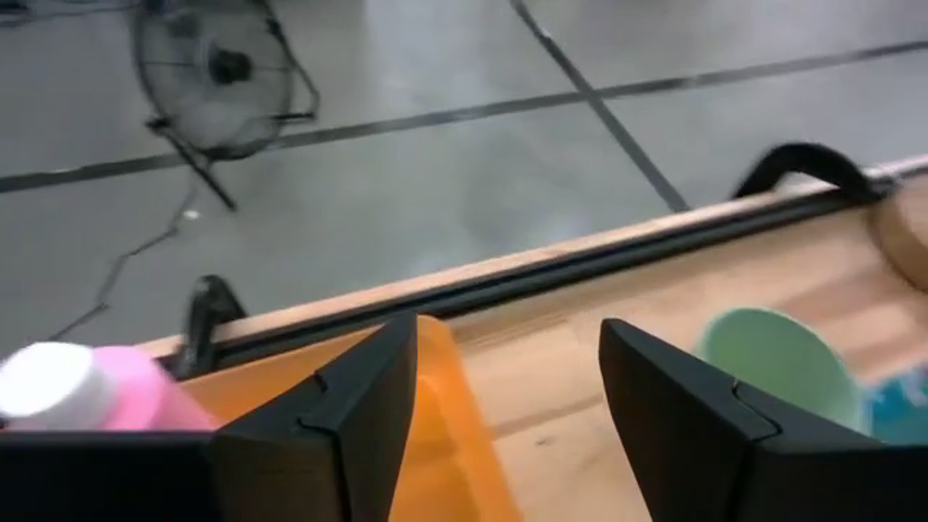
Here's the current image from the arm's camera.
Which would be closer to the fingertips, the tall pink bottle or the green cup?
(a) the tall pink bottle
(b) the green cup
a

